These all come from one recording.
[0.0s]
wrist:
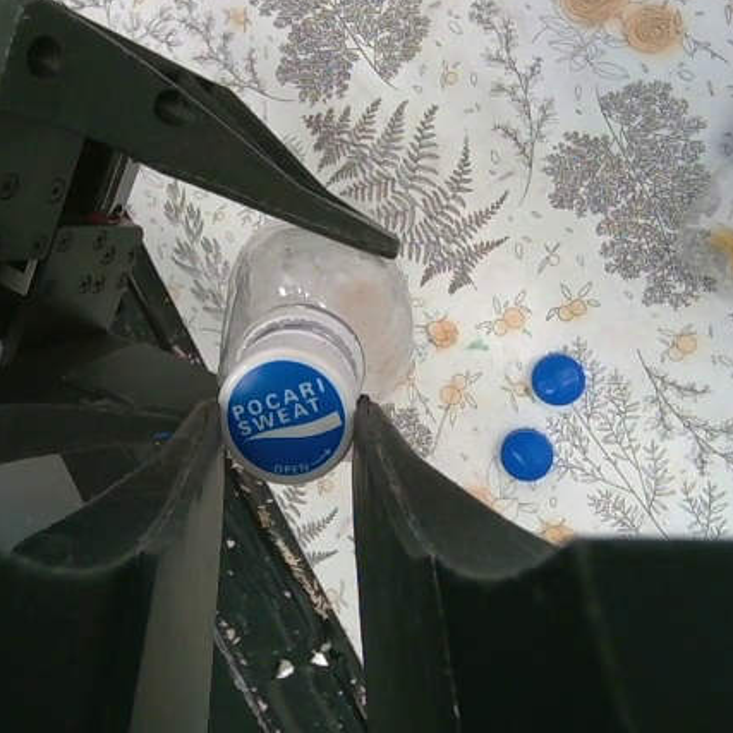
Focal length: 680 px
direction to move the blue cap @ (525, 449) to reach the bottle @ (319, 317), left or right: left
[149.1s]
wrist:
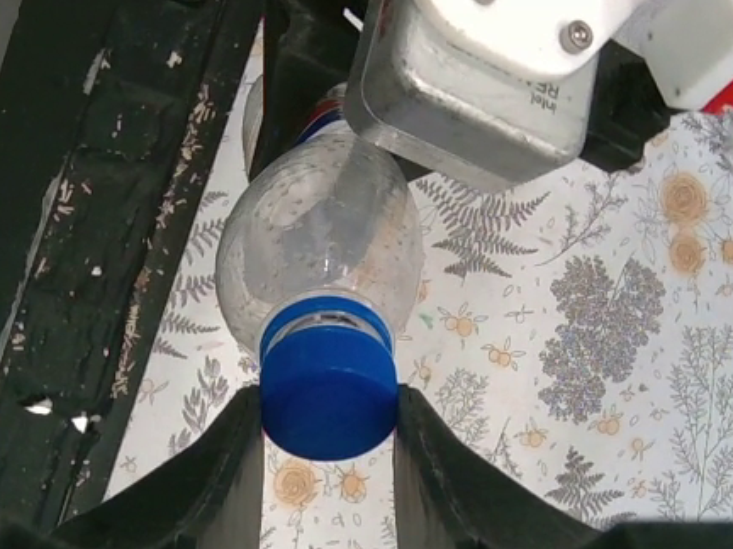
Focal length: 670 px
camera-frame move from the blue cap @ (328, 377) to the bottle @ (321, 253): 0.003 m left, 0.029 m up and 0.047 m forward
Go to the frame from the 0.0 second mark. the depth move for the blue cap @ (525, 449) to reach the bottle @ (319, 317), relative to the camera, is closer
